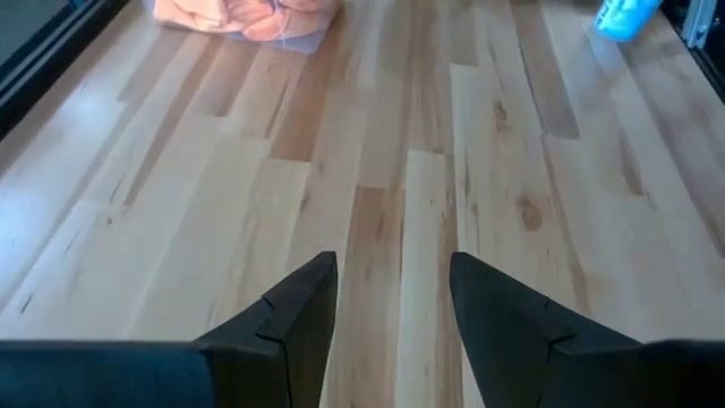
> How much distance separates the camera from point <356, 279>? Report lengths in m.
0.275 m
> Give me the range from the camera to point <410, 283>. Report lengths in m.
0.275 m
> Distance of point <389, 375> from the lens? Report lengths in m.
0.239 m
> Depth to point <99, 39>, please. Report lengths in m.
0.415 m
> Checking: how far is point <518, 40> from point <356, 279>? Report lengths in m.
0.387 m
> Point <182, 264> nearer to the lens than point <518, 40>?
yes
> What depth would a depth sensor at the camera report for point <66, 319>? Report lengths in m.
0.246 m
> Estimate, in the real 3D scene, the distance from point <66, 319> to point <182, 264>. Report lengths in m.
0.079 m
